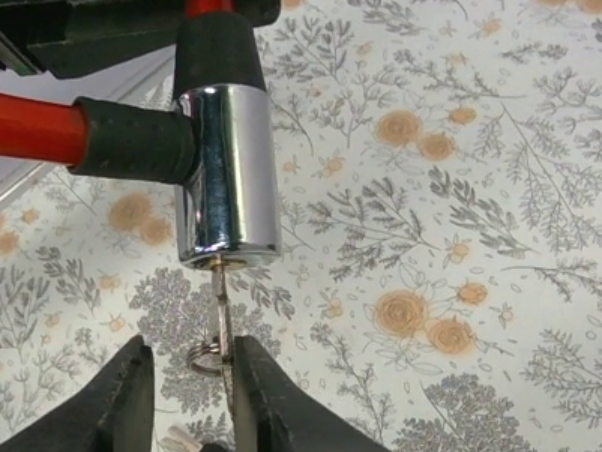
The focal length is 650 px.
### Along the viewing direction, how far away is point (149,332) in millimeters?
557 mm

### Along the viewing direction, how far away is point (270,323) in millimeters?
540 mm

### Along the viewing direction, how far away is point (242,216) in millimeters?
143 mm

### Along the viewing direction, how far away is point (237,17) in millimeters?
164 mm

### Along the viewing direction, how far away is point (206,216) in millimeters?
144 mm

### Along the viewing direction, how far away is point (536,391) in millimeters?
476 mm

